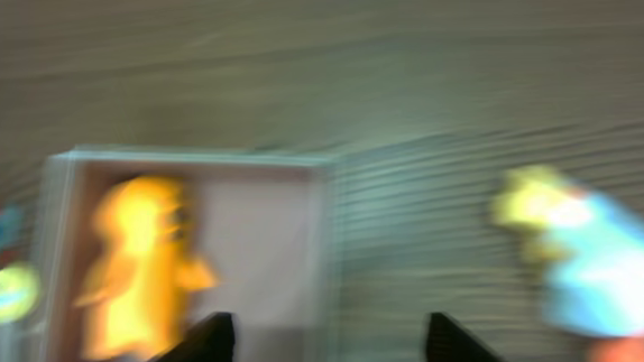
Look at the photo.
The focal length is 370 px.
Q1. What's the spacing between the jaw tips and the orange animal toy at (145, 274)? Reply in plain English.
A1. Roughly 22.8 cm.

